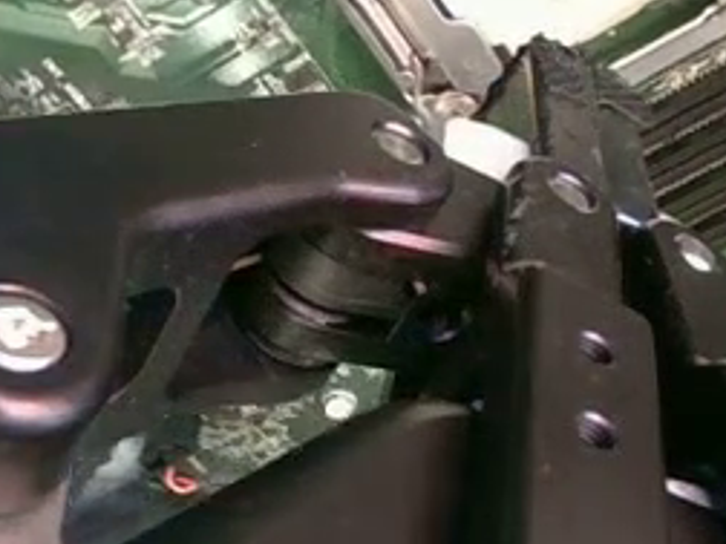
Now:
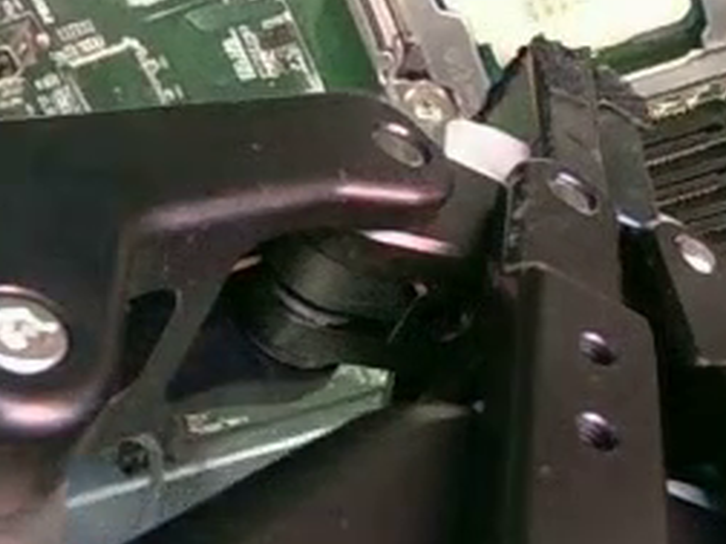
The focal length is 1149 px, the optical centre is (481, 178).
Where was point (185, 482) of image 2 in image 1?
hidden
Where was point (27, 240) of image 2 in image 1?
on the gripper
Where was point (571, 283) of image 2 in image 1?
on the gripper
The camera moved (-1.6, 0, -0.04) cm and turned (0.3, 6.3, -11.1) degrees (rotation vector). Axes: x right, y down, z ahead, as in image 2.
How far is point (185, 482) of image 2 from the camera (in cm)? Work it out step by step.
In image 1: hidden, so can't triangulate
Estimated depth ~ 26.4 cm
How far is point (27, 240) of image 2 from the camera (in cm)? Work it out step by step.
In image 1: it moves with the camera, so can't triangulate
Estimated depth ~ 7.6 cm
